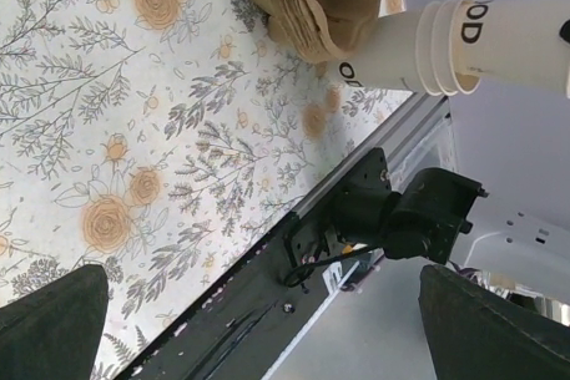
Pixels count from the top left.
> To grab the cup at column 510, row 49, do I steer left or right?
right
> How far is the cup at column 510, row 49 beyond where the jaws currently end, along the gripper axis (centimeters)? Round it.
31
